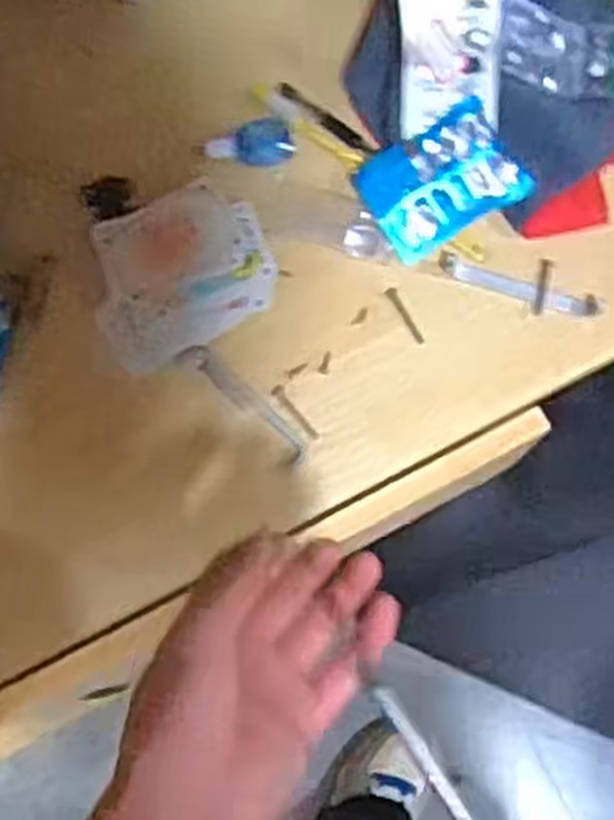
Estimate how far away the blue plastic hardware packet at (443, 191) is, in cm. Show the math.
Endpoints: (373, 221), (501, 143)
Actual size ~ 9.5 cm
Size in pixels = sqrt((501 - 373)**2 + (221 - 143)**2) = 150 px
Focal length ~ 1020 px
Depth = focal length * actual size / size in pixels = 1020 * 9.5 / 150 = 64.6 cm
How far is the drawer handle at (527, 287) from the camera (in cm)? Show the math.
Endpoints: (436, 264), (601, 313)
Actual size ~ 11.0 cm
Size in pixels = sqrt((601 - 436)**2 + (313 - 264)**2) = 172 px
Depth = focal length * actual size / size in pixels = 1020 * 11.0 / 172 = 65.2 cm
